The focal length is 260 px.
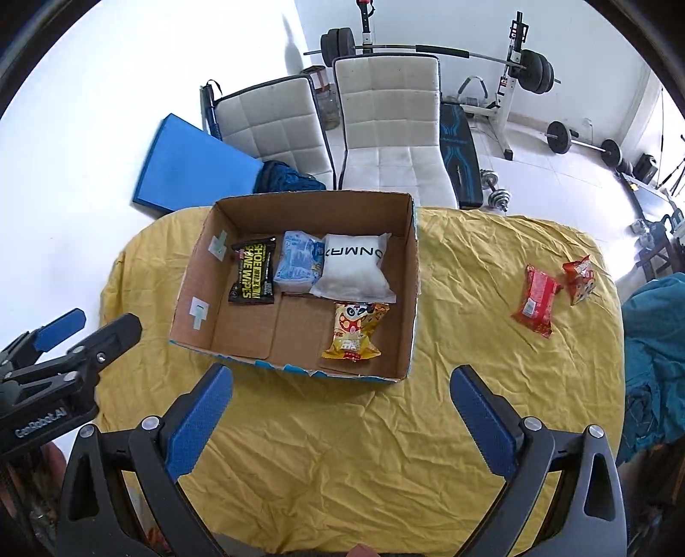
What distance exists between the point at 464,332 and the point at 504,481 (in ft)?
0.852

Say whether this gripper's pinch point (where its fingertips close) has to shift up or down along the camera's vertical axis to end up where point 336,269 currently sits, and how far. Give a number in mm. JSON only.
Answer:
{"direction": "up", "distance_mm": 67}

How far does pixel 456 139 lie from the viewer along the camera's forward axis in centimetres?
127.7

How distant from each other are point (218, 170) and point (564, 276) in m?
0.952

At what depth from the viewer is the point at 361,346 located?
1.128ft

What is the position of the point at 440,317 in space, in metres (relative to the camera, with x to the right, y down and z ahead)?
(0.157, 0.040, 0.384)

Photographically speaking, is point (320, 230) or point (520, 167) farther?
point (520, 167)

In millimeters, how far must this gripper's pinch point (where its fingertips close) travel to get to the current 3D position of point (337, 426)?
272

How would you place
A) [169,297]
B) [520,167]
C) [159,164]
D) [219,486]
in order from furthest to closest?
1. [520,167]
2. [159,164]
3. [169,297]
4. [219,486]

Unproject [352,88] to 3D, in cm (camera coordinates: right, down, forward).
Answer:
(5.0, -73.8, 75.6)

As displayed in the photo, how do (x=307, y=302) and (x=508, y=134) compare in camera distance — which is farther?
(x=508, y=134)

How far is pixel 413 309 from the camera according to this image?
0.289 metres

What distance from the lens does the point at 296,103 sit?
70.9 centimetres

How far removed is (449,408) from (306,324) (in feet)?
0.833

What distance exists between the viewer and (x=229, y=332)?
0.425 meters

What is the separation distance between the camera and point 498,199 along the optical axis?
117.8 centimetres

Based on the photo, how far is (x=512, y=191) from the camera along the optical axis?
128.9 cm

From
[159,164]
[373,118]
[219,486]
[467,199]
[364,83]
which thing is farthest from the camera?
[467,199]

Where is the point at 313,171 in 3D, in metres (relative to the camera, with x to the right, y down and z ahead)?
(-0.100, -0.465, 0.954)

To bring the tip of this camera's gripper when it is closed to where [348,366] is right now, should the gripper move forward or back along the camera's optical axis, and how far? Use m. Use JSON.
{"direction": "forward", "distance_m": 0.246}

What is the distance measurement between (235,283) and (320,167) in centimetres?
69.4

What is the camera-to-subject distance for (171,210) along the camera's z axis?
0.604 m

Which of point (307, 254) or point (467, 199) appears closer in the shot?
point (307, 254)

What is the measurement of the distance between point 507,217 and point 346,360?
0.413m

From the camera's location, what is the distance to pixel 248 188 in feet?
2.742

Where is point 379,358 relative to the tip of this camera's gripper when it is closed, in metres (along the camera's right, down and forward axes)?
(0.058, 0.062, 0.242)

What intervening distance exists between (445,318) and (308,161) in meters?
0.808
